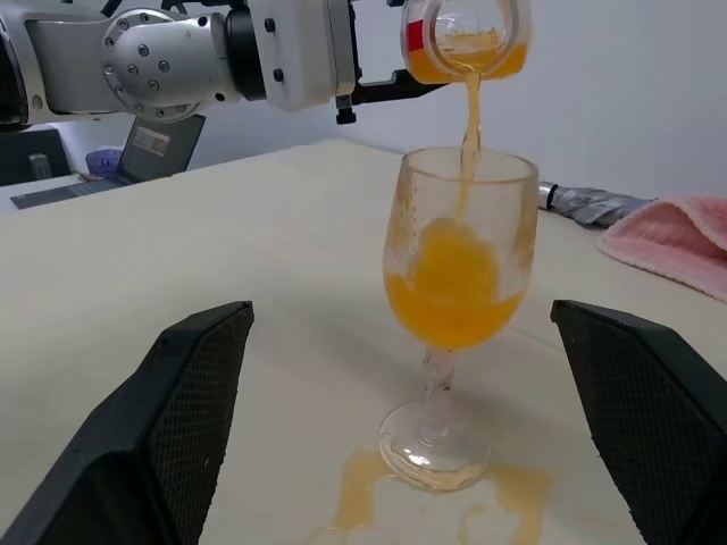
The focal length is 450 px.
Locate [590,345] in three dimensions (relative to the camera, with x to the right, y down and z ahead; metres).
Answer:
(0.046, 0.014, 0.089)

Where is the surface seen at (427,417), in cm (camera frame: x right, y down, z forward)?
(4.3, 9.0, 27.9)

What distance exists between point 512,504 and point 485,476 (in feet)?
0.067

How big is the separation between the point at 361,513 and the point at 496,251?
0.157m

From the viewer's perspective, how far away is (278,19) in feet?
0.663

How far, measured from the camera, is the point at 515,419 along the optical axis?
29.4cm

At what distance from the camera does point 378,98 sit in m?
0.267

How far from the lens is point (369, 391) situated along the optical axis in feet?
1.040

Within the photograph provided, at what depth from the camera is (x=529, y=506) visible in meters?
0.241

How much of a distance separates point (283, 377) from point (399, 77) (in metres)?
0.219

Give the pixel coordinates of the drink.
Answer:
[468, 112]

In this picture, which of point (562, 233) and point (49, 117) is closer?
point (49, 117)

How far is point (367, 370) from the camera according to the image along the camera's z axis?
13.18 inches

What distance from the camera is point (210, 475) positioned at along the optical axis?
0.076 metres

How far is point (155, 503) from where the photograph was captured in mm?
60

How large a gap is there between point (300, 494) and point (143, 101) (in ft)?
0.794

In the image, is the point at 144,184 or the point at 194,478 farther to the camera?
the point at 144,184

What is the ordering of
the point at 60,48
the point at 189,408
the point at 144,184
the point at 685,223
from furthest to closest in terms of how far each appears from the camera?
the point at 144,184
the point at 685,223
the point at 60,48
the point at 189,408
